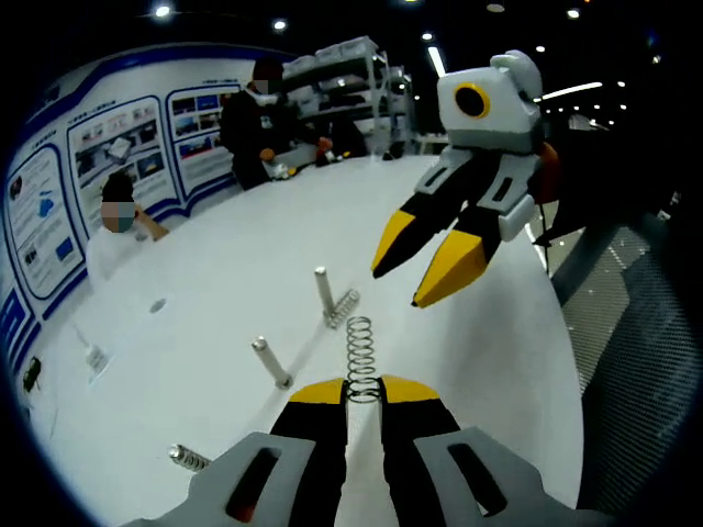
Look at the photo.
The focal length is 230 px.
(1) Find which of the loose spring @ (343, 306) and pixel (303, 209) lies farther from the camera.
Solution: pixel (303, 209)
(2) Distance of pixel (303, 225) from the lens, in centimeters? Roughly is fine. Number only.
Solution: 50
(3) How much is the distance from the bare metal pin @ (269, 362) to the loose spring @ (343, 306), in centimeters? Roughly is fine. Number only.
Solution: 12
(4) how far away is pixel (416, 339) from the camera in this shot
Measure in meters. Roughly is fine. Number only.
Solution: 0.21
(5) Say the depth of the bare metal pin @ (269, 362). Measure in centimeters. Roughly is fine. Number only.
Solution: 16
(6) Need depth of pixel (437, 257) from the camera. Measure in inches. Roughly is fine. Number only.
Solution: 5
